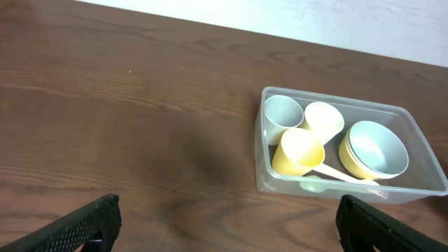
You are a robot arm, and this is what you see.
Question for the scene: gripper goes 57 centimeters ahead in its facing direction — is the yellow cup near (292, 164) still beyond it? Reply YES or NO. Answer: NO.
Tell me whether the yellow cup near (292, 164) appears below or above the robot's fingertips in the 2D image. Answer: The yellow cup near (292, 164) appears above the robot's fingertips in the 2D image.
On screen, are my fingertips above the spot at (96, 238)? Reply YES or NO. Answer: YES.
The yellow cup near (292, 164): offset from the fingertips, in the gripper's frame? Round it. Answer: The gripper should go 11 centimeters right, 14 centimeters down and 23 centimeters forward.
